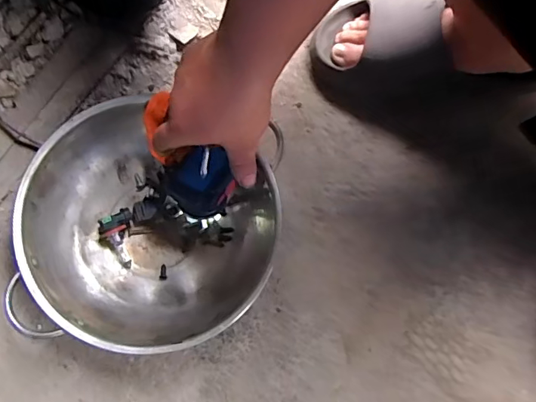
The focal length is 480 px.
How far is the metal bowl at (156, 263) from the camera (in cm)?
51.2
